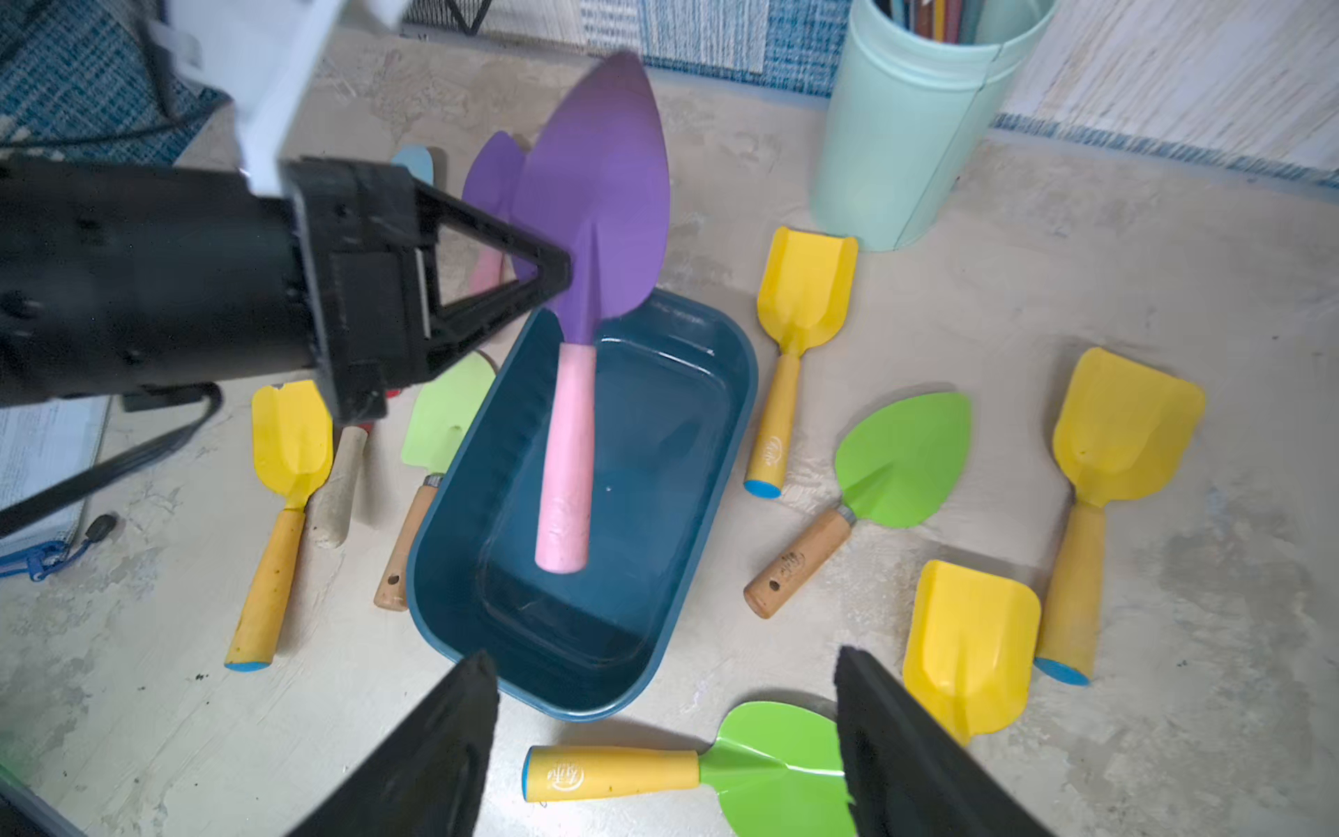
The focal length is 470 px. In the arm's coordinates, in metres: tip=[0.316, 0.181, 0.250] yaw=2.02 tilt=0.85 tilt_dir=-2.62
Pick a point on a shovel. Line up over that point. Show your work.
Shovel: at (598, 203)
Where the gripper would land: (693, 639)
Offset right in the image ≈ -0.036 m
Offset up in the image ≈ 0.178 m
Image right, in the arm's axes = (cos(yaw), sin(yaw)) = (cos(2.02), sin(2.02)) = (-0.434, 0.901)
Image up, in the arm's axes = (-sin(yaw), cos(yaw)) = (-0.901, -0.434)
Move = offset right × image right + offset up × image up = -0.036 × (-0.434, 0.901) + 0.178 × (-0.901, -0.434) = (-0.145, -0.110) m
Target = tip + move = (0.316, 0.181) + (-0.145, -0.110) = (0.171, 0.071) m
Length of the move = √((-0.145)² + (-0.110)²) = 0.182 m
Lined up before the move (within 0.02 m)? 0.182 ≥ 0.02, so no
